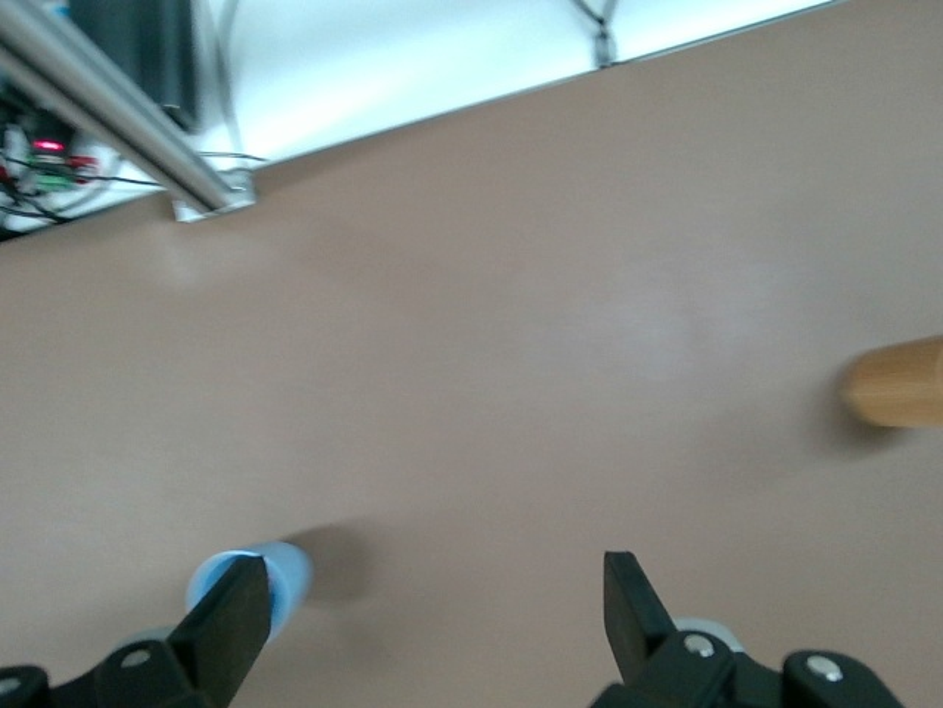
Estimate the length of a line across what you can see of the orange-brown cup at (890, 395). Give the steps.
Physical span: about 7.8 cm
Opposite edges: (890, 345), (890, 427)
Span in pixels = 427 - 345 = 82 px
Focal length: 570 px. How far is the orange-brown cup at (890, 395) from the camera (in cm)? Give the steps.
Distance = focal length * physical span / span in pixels = 570 * 7.8 / 82 = 54.2 cm
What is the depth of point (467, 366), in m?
0.594
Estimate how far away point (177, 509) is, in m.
0.585
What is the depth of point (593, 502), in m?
0.574
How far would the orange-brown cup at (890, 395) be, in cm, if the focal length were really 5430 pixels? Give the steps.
Distance = focal length * physical span / span in pixels = 5430 * 7.8 / 82 = 516.5 cm
